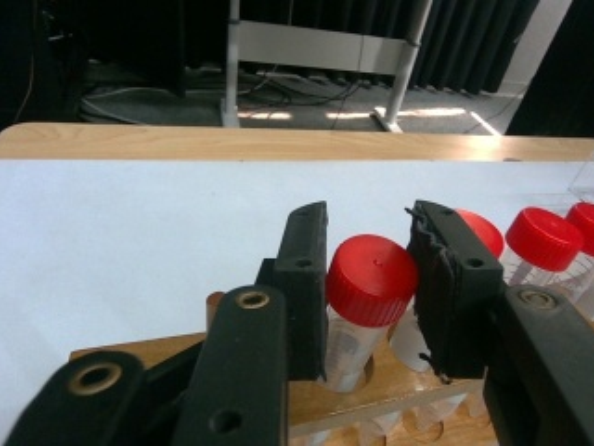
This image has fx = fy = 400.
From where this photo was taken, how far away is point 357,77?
Point 357,77 sits about 2264 millimetres away.
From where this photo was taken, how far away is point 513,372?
Point 513,372 sits about 63 millimetres away.
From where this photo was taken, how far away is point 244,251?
Point 244,251 sits about 278 millimetres away.
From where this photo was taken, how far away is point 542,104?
Point 542,104 sits about 1395 millimetres away.
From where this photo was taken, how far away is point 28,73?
Point 28,73 sits about 1185 millimetres away.
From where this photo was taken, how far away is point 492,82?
Point 492,82 sits about 2448 millimetres away.
